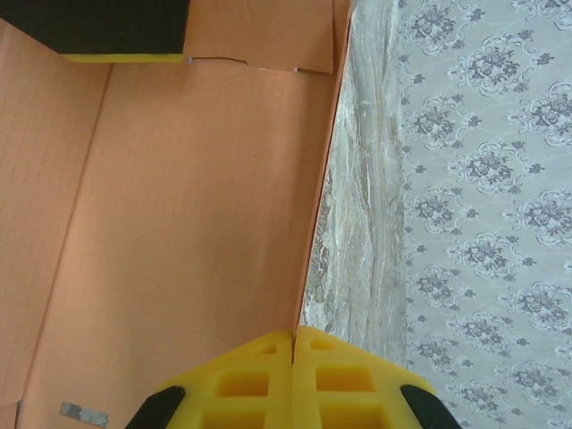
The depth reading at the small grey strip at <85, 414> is 13.8 cm.
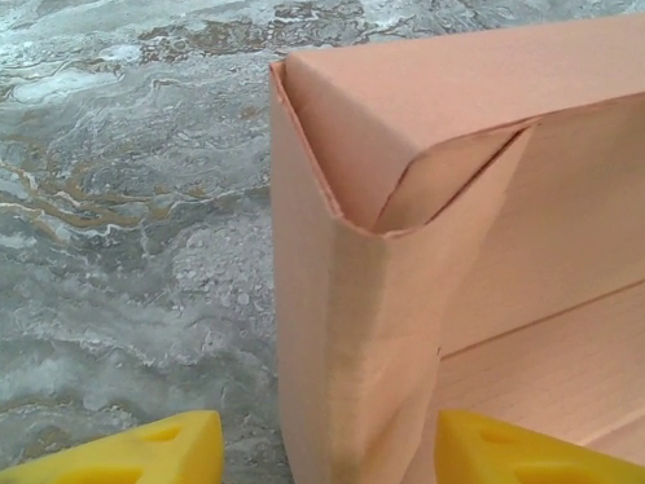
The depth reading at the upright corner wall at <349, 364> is 7.1 cm.
